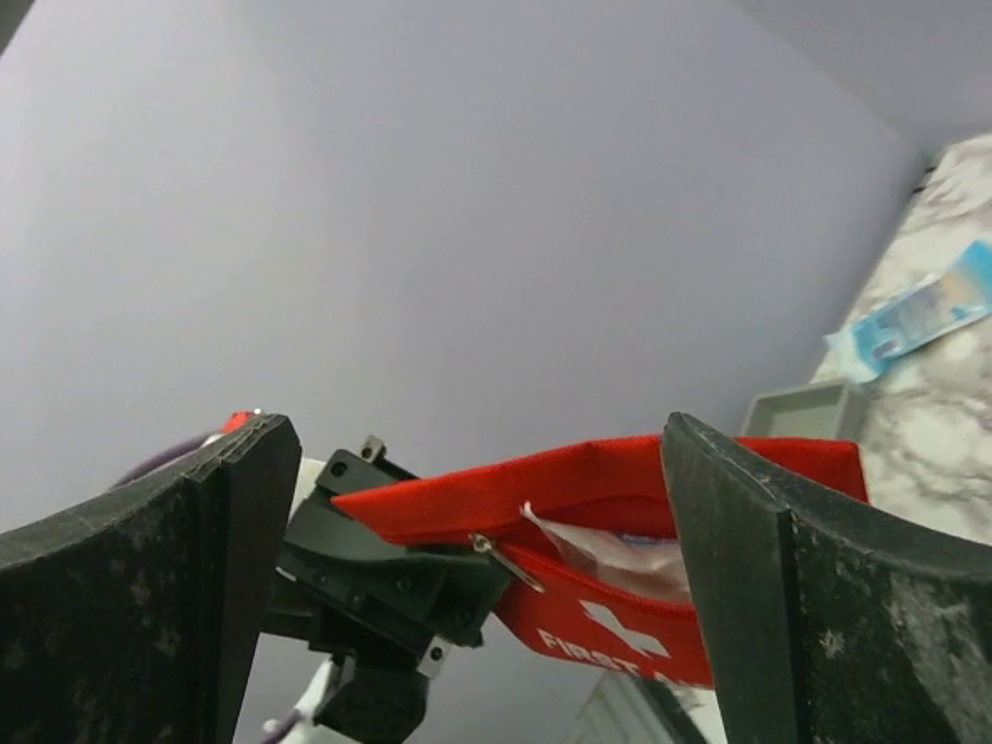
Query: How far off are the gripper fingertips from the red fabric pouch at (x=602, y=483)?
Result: 63 millimetres.
